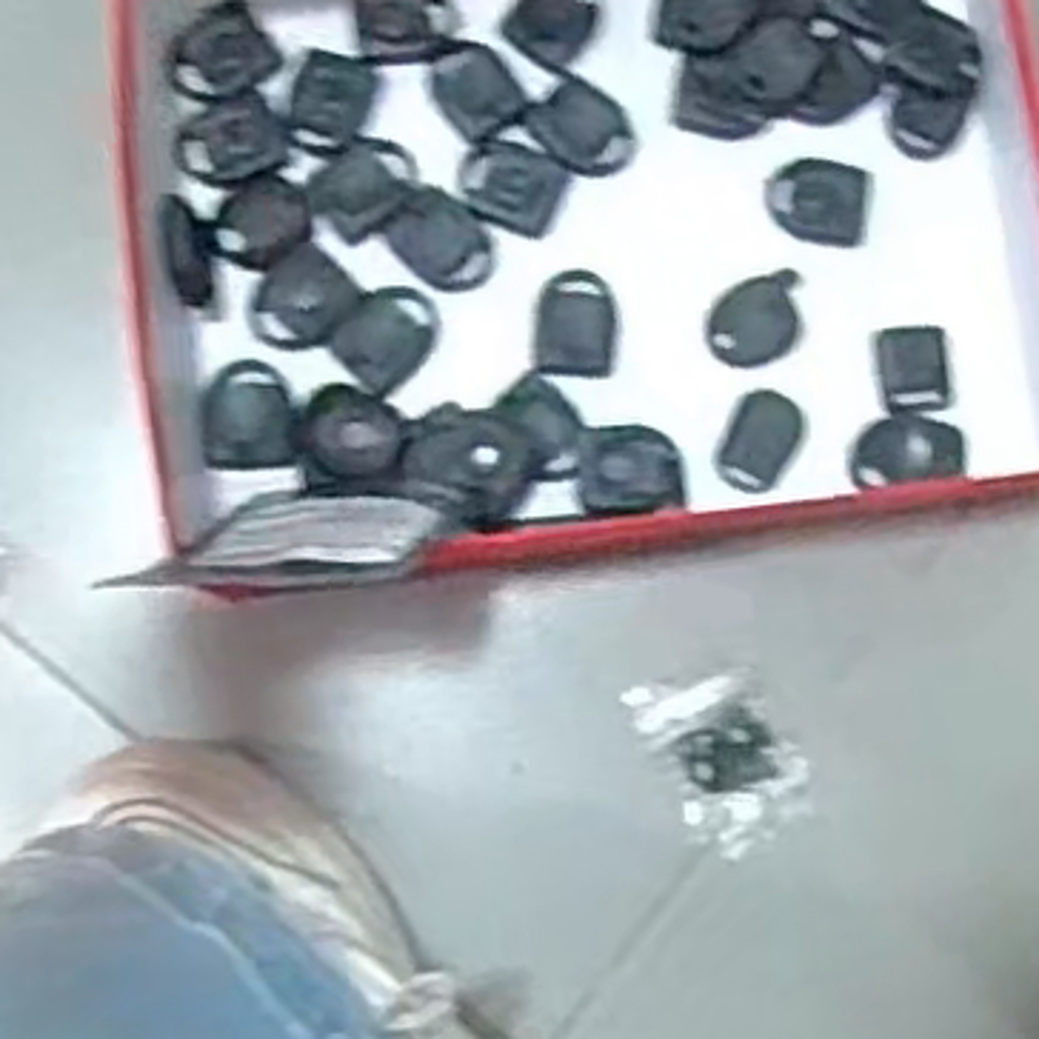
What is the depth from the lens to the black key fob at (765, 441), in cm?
63.4
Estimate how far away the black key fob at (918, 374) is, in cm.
64.1
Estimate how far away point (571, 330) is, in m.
0.621
